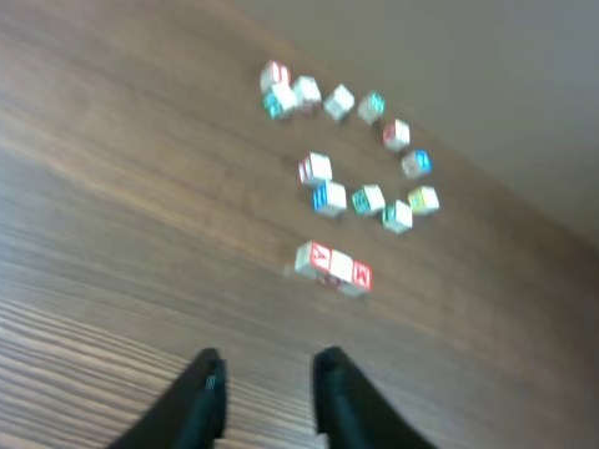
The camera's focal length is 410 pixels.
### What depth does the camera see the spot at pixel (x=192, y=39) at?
51.7 cm.

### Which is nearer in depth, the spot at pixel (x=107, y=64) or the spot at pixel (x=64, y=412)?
The spot at pixel (x=64, y=412).

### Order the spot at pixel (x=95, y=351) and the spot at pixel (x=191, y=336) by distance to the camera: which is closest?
The spot at pixel (x=95, y=351).

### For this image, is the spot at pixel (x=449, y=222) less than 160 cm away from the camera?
Yes.

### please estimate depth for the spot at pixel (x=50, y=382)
29.6 cm.

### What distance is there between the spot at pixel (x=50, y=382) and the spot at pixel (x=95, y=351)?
3.8 cm.

